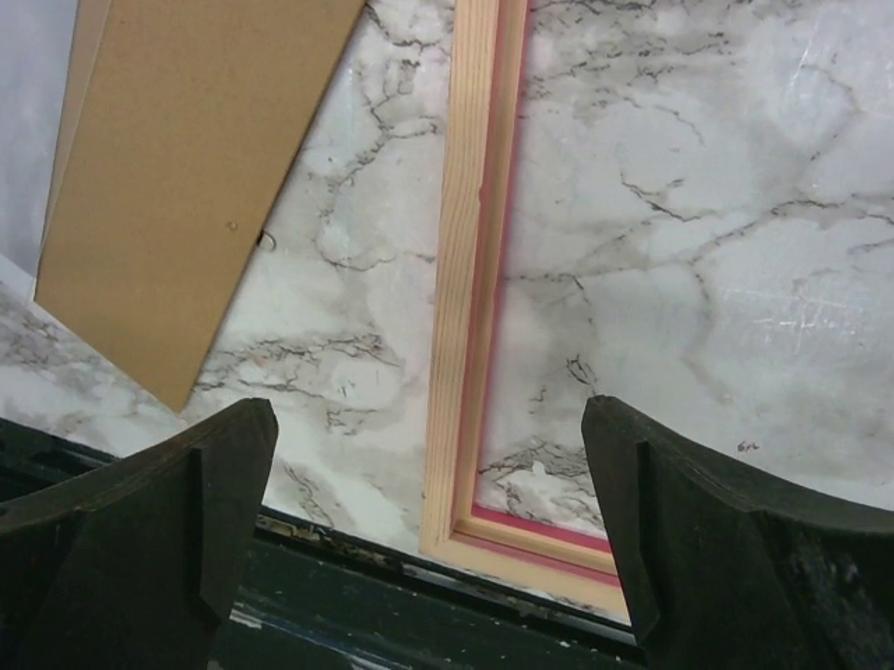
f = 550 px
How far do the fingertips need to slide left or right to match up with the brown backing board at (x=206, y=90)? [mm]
93 mm left.

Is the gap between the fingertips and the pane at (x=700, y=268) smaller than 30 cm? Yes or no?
Yes.

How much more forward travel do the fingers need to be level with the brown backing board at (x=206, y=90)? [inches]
5.5 in.

